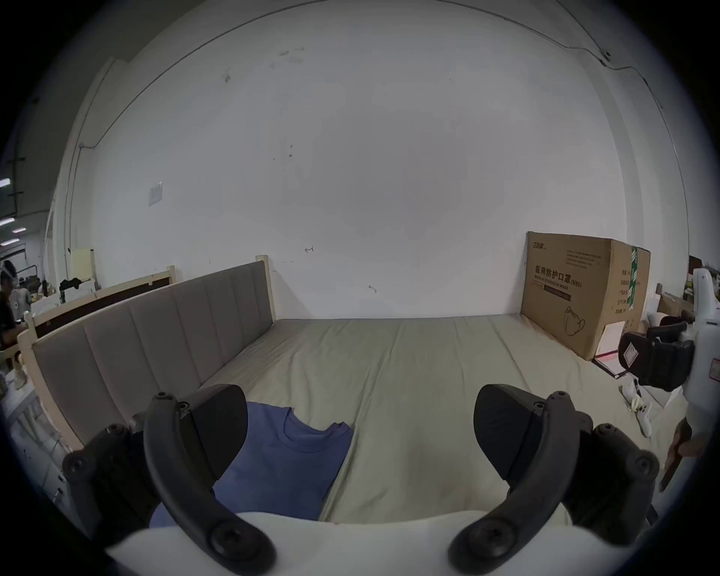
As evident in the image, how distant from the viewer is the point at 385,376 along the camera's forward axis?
2.142ft

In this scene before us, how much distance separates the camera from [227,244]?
1.137 m

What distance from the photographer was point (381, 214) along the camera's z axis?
3.397 feet

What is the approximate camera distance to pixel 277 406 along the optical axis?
513mm

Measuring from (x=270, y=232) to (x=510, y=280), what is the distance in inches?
55.17

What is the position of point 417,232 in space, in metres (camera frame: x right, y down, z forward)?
(0.290, -0.288, 1.041)

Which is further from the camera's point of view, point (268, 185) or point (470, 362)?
point (268, 185)

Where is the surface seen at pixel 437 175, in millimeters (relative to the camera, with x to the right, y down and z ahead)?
(397, -585, 956)

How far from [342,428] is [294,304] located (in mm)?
855

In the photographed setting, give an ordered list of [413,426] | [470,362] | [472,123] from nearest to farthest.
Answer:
[413,426] < [470,362] < [472,123]

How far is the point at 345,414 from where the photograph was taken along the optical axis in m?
0.495

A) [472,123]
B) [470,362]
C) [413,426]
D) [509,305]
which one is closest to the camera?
[413,426]

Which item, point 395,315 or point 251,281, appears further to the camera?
point 395,315

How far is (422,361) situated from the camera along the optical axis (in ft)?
2.368

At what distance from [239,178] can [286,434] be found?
1306mm

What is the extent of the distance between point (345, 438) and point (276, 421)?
0.186 metres

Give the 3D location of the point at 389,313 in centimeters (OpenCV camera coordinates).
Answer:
(16.0, 13.5, 115.2)

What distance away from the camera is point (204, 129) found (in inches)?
37.35

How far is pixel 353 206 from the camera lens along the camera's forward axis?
3.402ft

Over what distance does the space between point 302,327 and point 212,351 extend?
1.620 feet

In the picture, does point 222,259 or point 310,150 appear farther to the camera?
point 222,259

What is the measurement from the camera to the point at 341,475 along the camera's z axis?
0.316 meters

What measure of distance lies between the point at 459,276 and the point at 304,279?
0.849 m
